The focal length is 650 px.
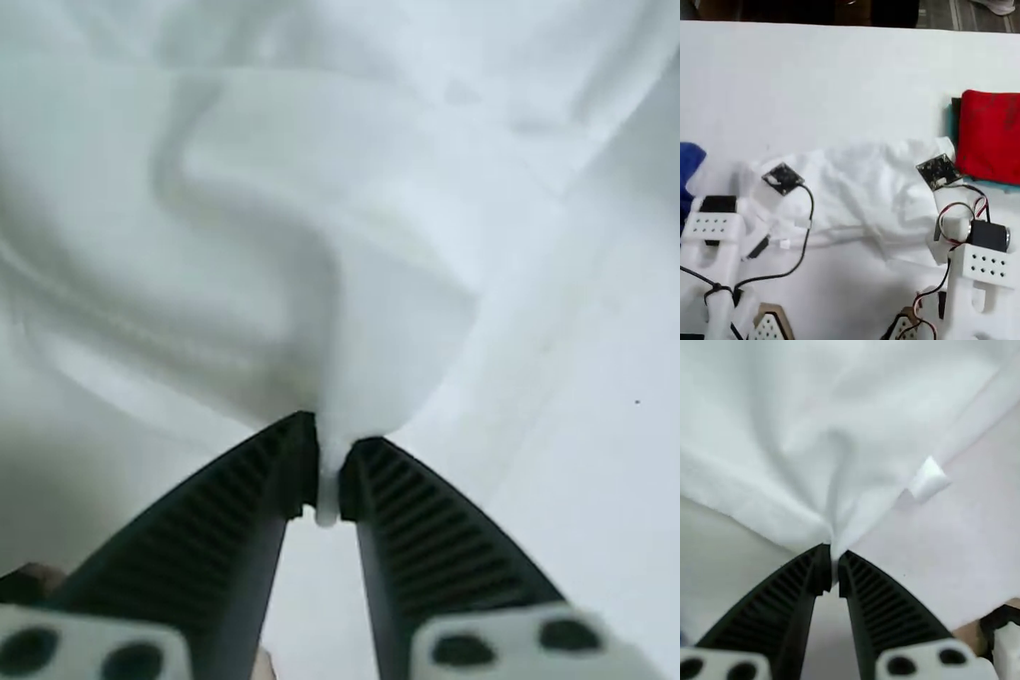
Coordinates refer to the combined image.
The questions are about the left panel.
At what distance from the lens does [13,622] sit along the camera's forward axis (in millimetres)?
76

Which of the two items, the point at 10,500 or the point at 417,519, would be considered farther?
the point at 10,500

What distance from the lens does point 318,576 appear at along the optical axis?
182 millimetres

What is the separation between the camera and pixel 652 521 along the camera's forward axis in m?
0.184

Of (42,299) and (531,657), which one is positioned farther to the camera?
(42,299)

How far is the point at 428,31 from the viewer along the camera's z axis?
0.141 m

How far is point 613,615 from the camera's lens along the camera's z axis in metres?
0.190

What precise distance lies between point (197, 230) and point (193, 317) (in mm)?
19

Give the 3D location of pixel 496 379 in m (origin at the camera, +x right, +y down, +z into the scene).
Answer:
(0.041, 0.010, 0.170)

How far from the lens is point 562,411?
0.174 m

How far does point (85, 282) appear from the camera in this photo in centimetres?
14.5

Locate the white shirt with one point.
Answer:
(258, 211)

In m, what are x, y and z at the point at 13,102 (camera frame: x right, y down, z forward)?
(-0.067, -0.049, 0.138)

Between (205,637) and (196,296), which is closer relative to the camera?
(205,637)

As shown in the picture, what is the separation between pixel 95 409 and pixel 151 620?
0.093m

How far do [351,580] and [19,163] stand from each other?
5.20 inches

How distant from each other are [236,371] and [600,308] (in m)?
0.093

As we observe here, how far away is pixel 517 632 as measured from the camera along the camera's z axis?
75mm
